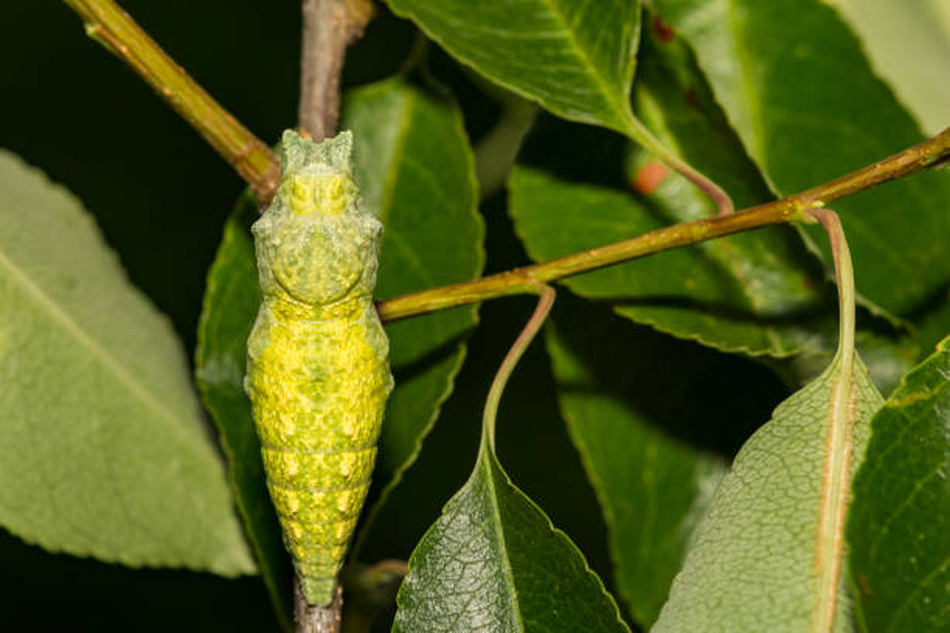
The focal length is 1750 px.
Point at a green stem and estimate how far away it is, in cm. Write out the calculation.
Location: (514, 362)
Endpoints: (483, 439), (548, 286)
Apparent span = sqrt((548 - 483)**2 + (439 - 286)**2) = 166 px
True span ~ 1.1 cm
Distance from the camera = focal length * true span / apparent span = 1750 * 1.1 / 166 = 11.6 cm
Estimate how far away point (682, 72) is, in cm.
13.2
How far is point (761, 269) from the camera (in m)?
0.129
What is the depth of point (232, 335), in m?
0.134
